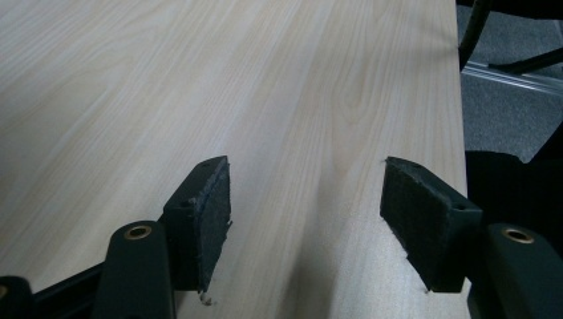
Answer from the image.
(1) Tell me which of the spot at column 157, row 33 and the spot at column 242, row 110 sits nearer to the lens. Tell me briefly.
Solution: The closer one is the spot at column 242, row 110.
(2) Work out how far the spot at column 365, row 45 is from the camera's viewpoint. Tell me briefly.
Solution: About 22.7 centimetres from the camera.
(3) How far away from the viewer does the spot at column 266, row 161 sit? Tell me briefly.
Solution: 16.6 centimetres.
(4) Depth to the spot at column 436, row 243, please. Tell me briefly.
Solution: Around 7.5 centimetres.
